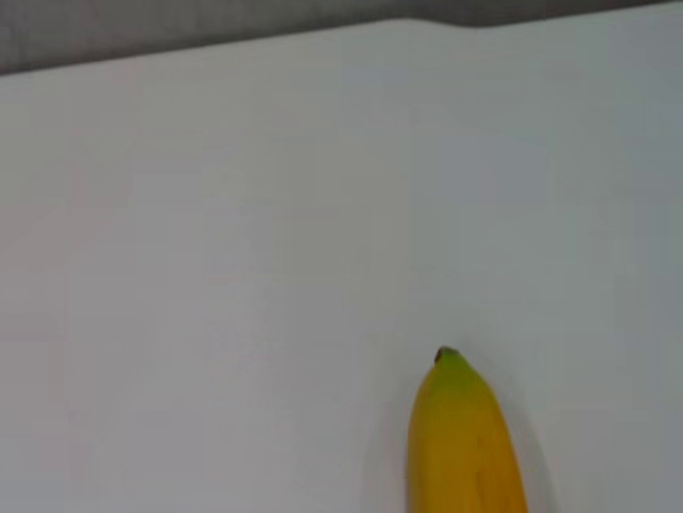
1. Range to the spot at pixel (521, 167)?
about 14.1 in
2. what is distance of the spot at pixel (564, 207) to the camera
about 13.6 in
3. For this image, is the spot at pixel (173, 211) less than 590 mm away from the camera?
yes
